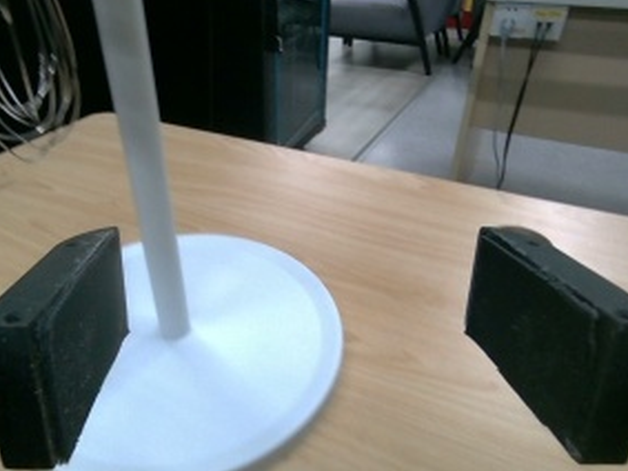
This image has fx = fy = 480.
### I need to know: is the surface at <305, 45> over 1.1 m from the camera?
yes

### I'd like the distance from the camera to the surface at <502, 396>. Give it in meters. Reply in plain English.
The surface at <502, 396> appears at a camera distance of 0.279 m.

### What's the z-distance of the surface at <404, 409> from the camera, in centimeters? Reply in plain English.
The estimated depth of the surface at <404, 409> from the camera is 26.9 cm.

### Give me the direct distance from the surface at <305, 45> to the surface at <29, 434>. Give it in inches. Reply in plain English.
The segment joining the surface at <305, 45> and the surface at <29, 434> has a length of 76.0 in.

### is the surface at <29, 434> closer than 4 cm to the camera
no

